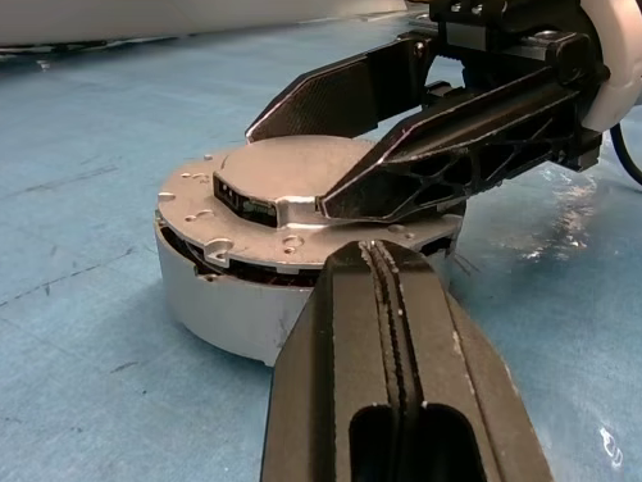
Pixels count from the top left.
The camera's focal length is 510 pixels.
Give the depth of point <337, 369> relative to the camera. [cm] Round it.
Point <337, 369> sits about 6 cm away.
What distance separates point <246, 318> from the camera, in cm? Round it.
13 cm.
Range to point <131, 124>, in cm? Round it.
35 cm or so.
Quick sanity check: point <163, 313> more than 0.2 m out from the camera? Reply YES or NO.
NO
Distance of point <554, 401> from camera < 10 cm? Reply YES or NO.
NO
